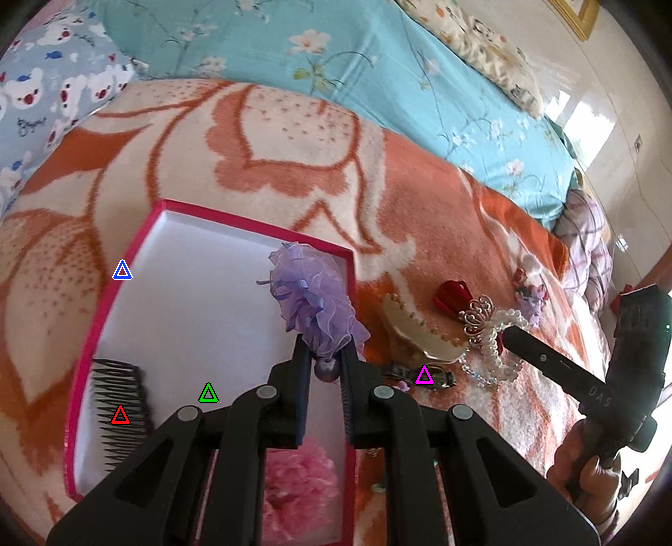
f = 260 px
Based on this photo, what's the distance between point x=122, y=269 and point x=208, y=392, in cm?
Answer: Measured in 3D, the distance from point x=122, y=269 to point x=208, y=392 is 12.5 centimeters.
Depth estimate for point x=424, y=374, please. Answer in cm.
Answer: The depth of point x=424, y=374 is 24.9 centimeters.
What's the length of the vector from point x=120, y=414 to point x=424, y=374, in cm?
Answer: distance from point x=120, y=414 to point x=424, y=374 is roughly 28.2 centimeters
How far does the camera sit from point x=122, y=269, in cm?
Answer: Seen from the camera, point x=122, y=269 lies at a depth of 17.0 centimeters.
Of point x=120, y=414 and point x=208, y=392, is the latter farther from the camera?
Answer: yes
